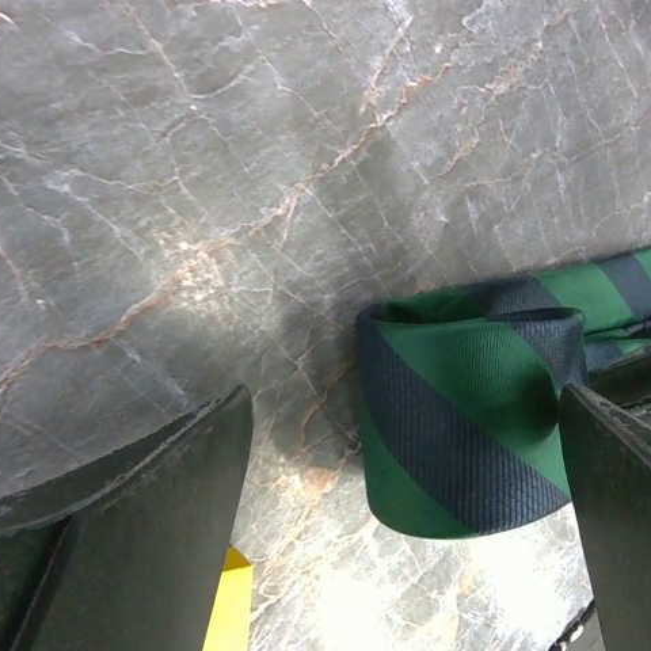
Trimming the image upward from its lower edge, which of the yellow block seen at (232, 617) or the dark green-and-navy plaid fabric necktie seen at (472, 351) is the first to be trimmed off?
The yellow block
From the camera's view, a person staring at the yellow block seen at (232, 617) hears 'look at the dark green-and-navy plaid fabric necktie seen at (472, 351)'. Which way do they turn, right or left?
Right
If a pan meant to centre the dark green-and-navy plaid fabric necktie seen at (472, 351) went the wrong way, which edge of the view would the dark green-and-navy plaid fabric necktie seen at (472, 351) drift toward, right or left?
Right
